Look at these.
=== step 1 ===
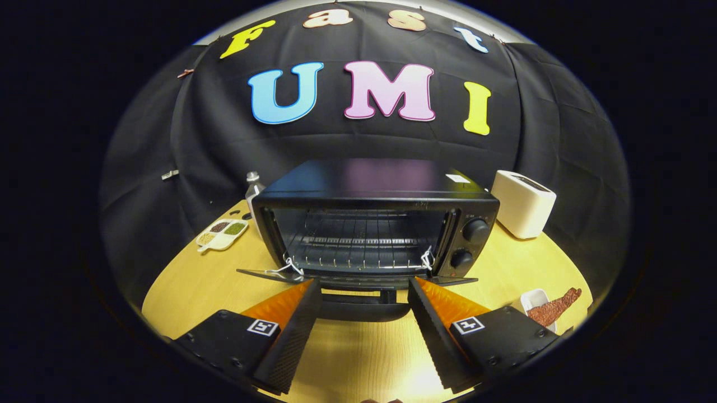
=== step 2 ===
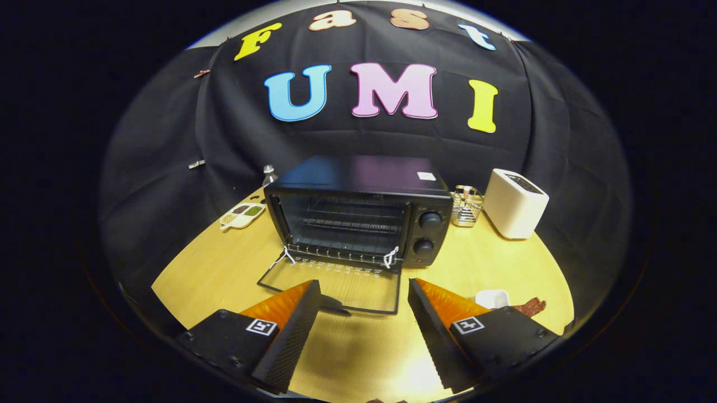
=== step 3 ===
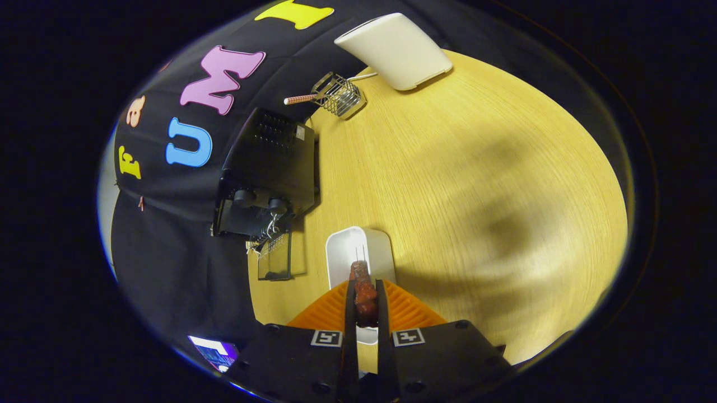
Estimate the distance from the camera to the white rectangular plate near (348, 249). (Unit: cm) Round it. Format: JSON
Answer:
{"answer_cm": 23}
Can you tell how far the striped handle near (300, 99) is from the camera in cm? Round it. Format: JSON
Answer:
{"answer_cm": 27}
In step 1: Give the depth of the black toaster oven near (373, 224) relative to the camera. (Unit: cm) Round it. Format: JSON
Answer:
{"answer_cm": 37}
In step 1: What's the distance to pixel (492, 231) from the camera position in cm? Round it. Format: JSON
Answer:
{"answer_cm": 43}
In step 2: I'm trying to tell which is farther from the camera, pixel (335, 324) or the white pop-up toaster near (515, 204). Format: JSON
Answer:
{"answer": "white pop-up toaster near (515, 204)"}
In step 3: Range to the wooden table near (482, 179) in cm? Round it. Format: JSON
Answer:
{"answer_cm": 15}
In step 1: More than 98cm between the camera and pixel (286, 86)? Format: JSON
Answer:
{"answer": false}
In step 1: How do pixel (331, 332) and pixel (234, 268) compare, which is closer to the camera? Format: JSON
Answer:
{"answer": "pixel (331, 332)"}
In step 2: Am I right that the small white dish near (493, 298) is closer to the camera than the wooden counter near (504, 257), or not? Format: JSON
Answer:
{"answer": true}
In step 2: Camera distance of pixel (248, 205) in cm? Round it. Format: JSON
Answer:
{"answer_cm": 61}
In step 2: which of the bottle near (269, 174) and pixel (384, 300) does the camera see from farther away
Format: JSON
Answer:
{"answer": "bottle near (269, 174)"}
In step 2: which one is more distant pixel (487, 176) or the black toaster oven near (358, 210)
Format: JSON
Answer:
{"answer": "pixel (487, 176)"}
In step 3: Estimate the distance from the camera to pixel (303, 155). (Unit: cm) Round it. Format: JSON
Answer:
{"answer_cm": 35}
